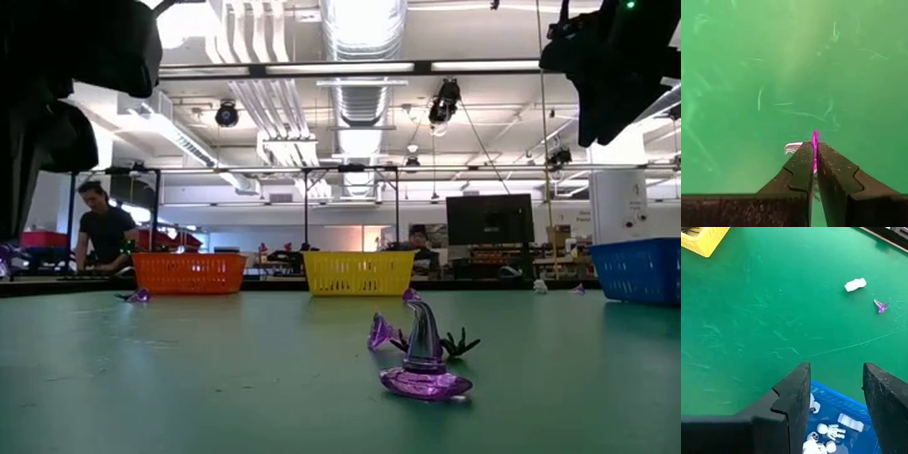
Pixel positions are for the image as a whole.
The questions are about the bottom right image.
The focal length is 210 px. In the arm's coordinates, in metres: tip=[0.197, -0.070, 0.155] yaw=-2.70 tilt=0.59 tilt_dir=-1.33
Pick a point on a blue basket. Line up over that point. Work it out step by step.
Blue basket: pixel (843, 412)
Spot straight below the gripper: (814, 380)
Offset right in the picture ≈ 0.037 m
Offset up in the picture ≈ -0.039 m
Picture right, in the arm's axes = (cos(yaw), sin(yaw)) = (cos(-2.70), sin(-2.70)) = (-0.904, -0.427)
Picture up, in the arm's axes = (-sin(yaw), cos(yaw)) = (0.427, -0.904)
Move = offset right * picture right + offset up * picture up = 0.037 * (-0.904, -0.427) + (-0.039) * (0.427, -0.904) = (-0.050, 0.019) m
New position = tip + move = (0.197, -0.070) + (-0.050, 0.019) = (0.147, -0.051) m
Distance to move = sqrt((-0.050)^2 + 0.019^2) = 0.053 m
Lined up before the move (within 0.02 m)? 0.053 >= 0.02, so no
